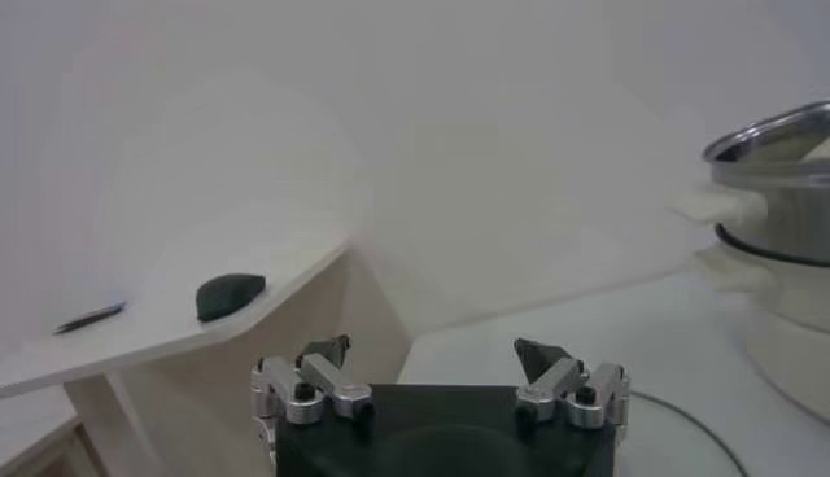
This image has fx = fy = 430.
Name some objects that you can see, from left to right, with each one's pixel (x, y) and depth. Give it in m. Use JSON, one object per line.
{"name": "black pen", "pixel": [90, 318], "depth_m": 0.849}
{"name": "dark green computer mouse", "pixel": [222, 296], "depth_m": 0.484}
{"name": "white electric steamer pot", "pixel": [767, 200], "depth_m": 0.298}

